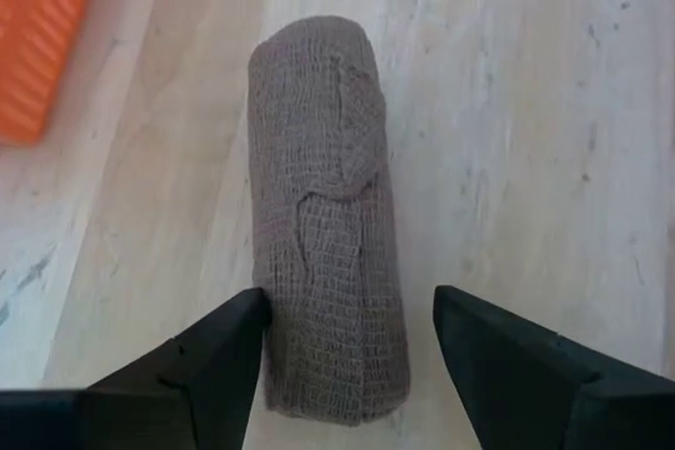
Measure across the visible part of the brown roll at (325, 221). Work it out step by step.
True span ≈ 3.9 cm
Edges: (253, 229), (393, 215)
Span in pixels = sqrt((393 - 253)^2 + (229 - 215)^2) = 141 px
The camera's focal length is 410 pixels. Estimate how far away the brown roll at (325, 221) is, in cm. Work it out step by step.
Depth = focal length * true span / span in pixels = 410 * 3.9 / 141 = 11.3 cm
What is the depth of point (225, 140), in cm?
14.9
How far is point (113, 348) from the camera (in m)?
0.139
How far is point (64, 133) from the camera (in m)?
0.159
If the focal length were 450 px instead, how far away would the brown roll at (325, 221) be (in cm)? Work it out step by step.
Depth = focal length * true span / span in pixels = 450 * 3.9 / 141 = 12.4 cm
